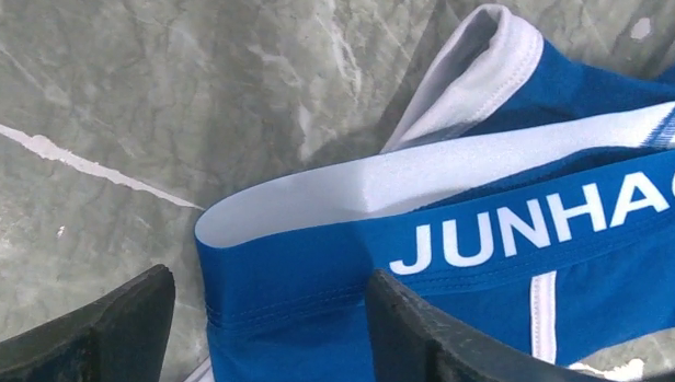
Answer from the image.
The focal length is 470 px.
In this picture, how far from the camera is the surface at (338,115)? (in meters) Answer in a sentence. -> Along the camera's viewing axis, the surface at (338,115) is 0.15 meters out.
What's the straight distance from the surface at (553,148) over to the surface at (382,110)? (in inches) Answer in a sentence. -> The direct distance between the surface at (553,148) and the surface at (382,110) works out to 2 inches.
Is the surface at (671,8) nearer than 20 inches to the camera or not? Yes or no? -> Yes
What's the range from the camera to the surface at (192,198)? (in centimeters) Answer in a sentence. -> The surface at (192,198) lies at roughly 15 centimeters from the camera.
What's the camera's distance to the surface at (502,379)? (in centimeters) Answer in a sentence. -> Looking through the camera, the surface at (502,379) is about 7 centimeters away.
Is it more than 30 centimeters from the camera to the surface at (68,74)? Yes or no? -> No
